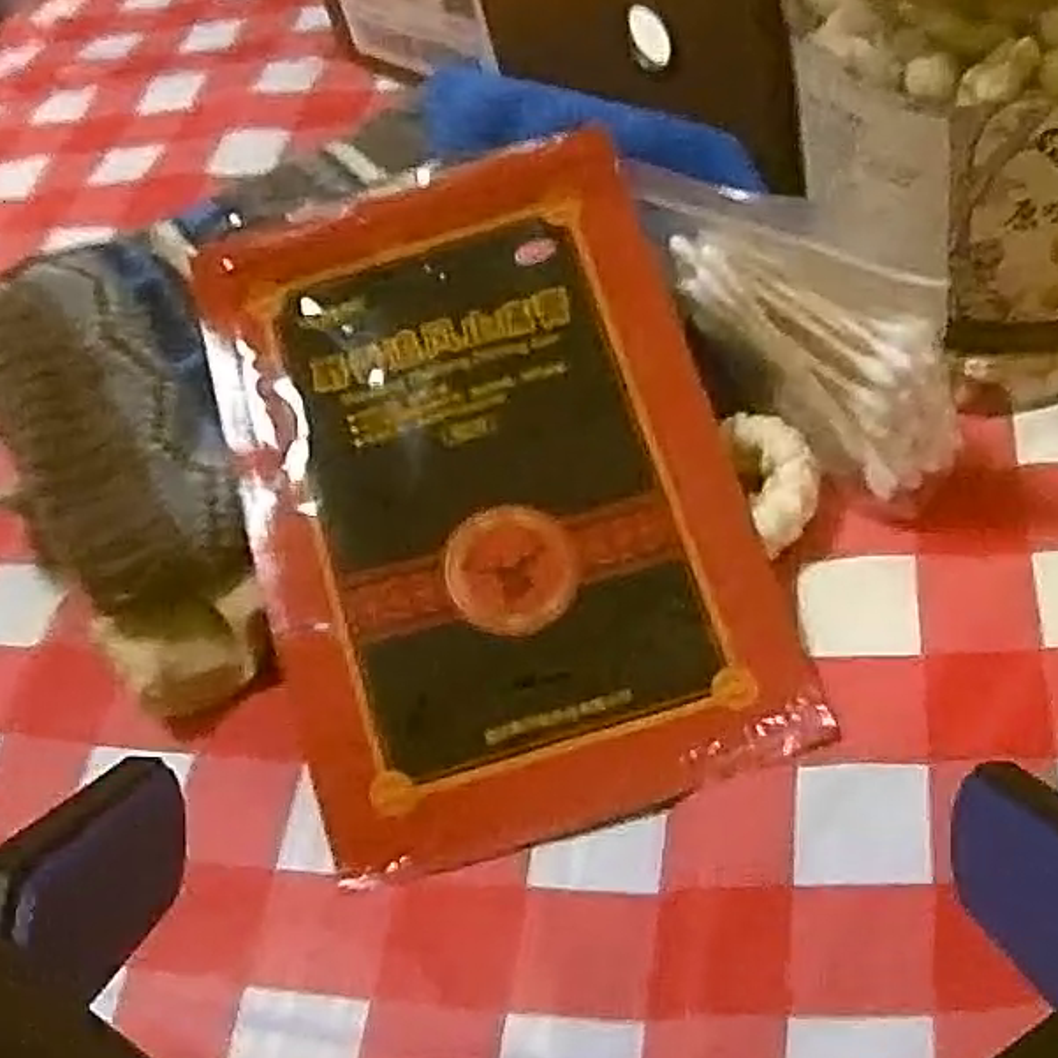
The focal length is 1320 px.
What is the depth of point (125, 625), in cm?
29.3
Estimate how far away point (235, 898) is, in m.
0.262
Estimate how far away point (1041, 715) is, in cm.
26.0
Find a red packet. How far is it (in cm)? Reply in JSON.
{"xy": [513, 499], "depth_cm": 29.1}
